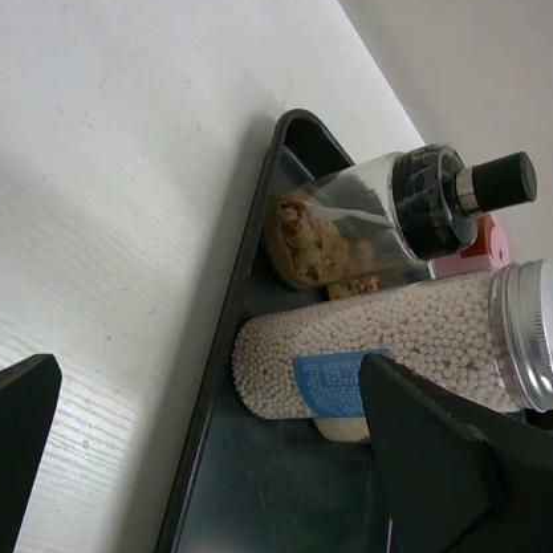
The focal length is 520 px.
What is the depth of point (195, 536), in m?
0.24
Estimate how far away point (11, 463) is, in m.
0.12
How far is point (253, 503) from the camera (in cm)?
27.3
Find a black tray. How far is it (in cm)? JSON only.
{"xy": [276, 527], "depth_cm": 28.3}
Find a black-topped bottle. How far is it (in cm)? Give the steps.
Location: (397, 211)
Opposite edges: (269, 256), (532, 168)
Size in pixels = sqrt((532 - 269)^2 + (256 - 168)^2) = 277 px
Actual size ≈ 14.2 cm
Distance from the camera = focal length * actual size / size in pixels = 520 * 14.2 / 277 = 26.7 cm
